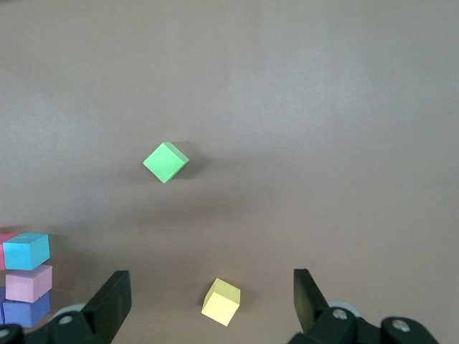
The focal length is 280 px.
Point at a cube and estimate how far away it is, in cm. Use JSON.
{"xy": [222, 301], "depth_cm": 59.4}
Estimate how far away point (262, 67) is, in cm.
56.8
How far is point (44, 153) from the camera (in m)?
0.620
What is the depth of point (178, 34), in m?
0.566
